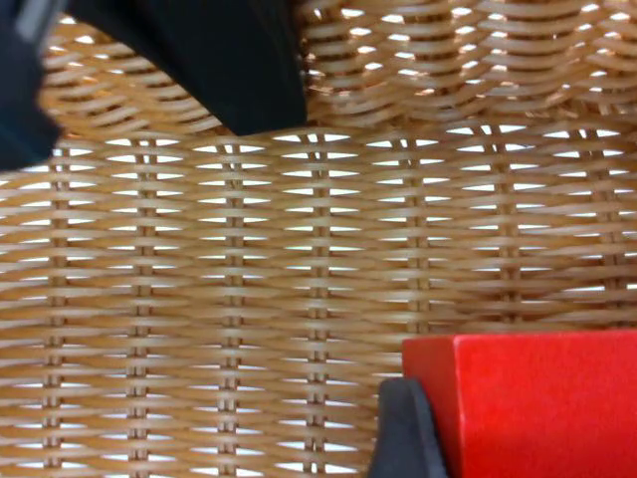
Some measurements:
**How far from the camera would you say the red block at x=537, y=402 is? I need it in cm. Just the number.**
9

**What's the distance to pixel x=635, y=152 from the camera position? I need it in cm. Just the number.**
18

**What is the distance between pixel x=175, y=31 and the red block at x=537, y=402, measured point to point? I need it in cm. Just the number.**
9

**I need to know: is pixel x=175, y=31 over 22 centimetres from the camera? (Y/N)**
N

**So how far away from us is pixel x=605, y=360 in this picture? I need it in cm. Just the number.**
9

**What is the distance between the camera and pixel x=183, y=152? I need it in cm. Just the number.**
19

